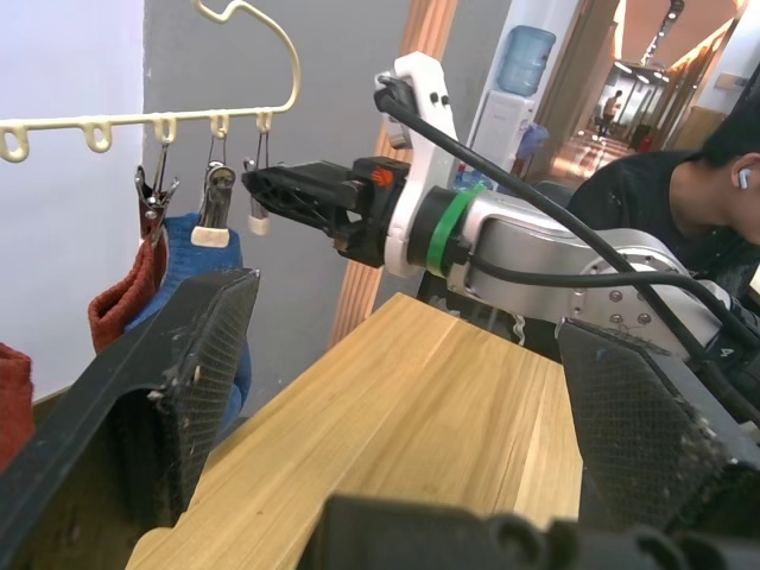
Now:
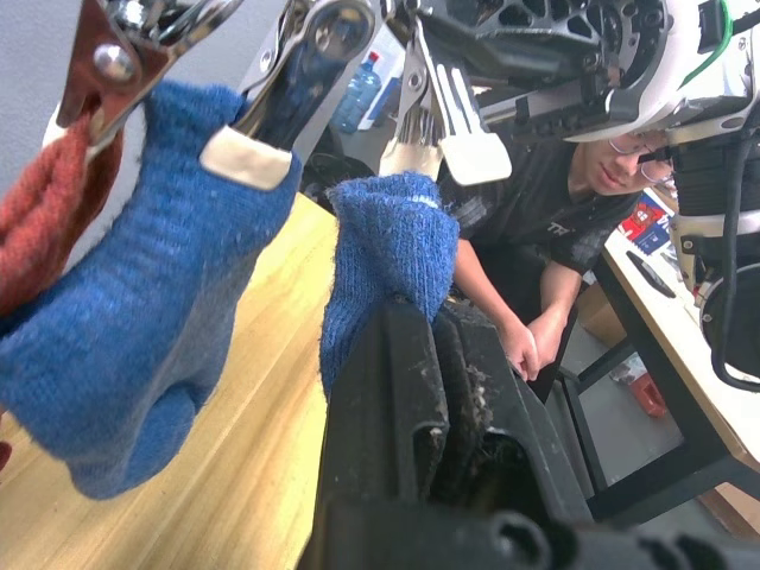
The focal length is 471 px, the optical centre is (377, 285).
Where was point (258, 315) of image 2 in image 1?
[390, 379]
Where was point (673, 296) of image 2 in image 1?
out of view
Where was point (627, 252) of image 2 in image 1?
out of view
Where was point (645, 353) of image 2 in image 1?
out of view
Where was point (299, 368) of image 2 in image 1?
[426, 419]
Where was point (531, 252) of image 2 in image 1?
hidden
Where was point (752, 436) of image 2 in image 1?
out of view
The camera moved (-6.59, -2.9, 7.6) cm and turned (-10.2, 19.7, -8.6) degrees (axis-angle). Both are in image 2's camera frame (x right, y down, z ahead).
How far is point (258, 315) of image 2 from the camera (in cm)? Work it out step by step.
In image 1: (390, 379)
Lens distortion: small
With the camera's turn undone = (390, 379) rotated by (10.2, -19.7, 8.6) degrees = (216, 285)
Disparity in x = 216 - 258 = -42 px
Pixels from centre = 216 - 377 = -161 px
Depth = (focal length * move right - pixels from centre * move ahead) / disparity = (471 * (-6.59) - (-161) * 7.6) / (-42) = (-3103.89 - (-1223.6)) / (-42) = -1880.29 / (-42) = 44.8 cm
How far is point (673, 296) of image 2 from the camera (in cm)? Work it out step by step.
In image 1: out of view, so can't triangulate
Depth: about 96.8 cm
